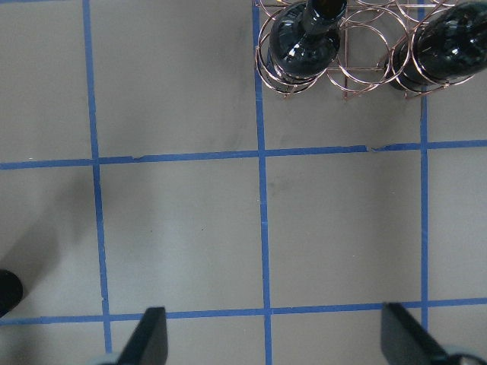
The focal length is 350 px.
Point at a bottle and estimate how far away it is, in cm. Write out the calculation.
Pixel: (305, 37)
Endpoints: (270, 34), (339, 45)
Apparent size = √((339 − 270)² + (45 − 34)²) = 70 px
True size ≈ 6.9 cm
Depth = focal length × true size / apparent size = 350 × 6.9 / 70 = 34.5 cm
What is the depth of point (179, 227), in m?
0.523
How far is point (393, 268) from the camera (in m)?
0.526
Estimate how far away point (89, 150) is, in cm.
51.4
